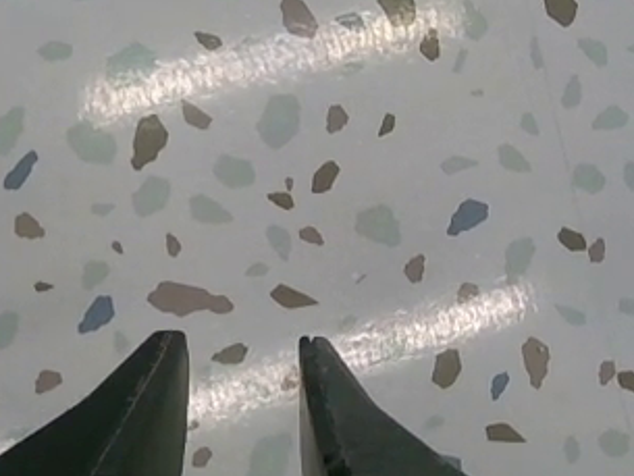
Is the surface at (379, 119) less than 60 cm away from where the picture was taken? yes
Work out how far the surface at (5, 393) is from the surface at (42, 225). Measure in centimeters. 6.1 cm
In this picture, how far from the camera is the surface at (163, 371) in centimeters? 12.1 cm
Compute the depth of the surface at (5, 393) in camera coordinates. Measure in centimeters. 28.4 cm
What distance separates the surface at (281, 427) from the camera in centimeters? 31.0 cm
Guess how far the surface at (42, 200) is from the lens. Measure in centimeters. 28.4 cm
how far the surface at (42, 200) from the surface at (281, 427)
Measure in centimeters. 12.2 cm
The surface at (71, 9) — depth in centimeters? 28.4 cm
